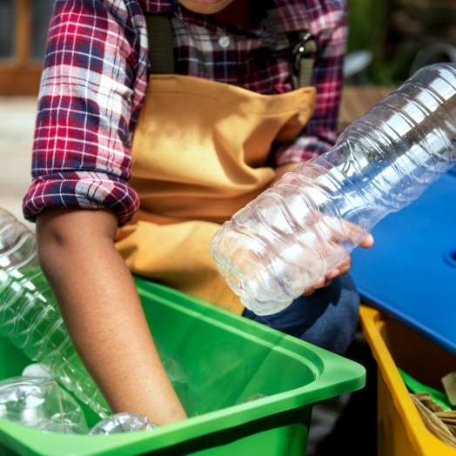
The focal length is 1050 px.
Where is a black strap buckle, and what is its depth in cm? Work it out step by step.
Pixel: (303, 50)
Opposite edges: (293, 70), (311, 34)
Span in pixels = √((311 - 293)² + (70 - 34)²) = 40 px
True span ≈ 4.9 cm
Distance from the camera = focal length · true span / span in pixels = 1050 · 4.9 / 40 = 128.6 cm
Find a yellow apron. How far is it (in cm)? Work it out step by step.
Pixel: (199, 174)
Opposite edges: (157, 280), (236, 87)
Span in pixels = √((236 - 157)² + (280 - 87)²) = 209 px
True span ≈ 23.7 cm
Distance from the camera = focal length · true span / span in pixels = 1050 · 23.7 / 209 = 119.1 cm
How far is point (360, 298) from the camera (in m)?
1.26
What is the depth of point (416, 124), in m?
1.17
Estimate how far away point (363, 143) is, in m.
1.18
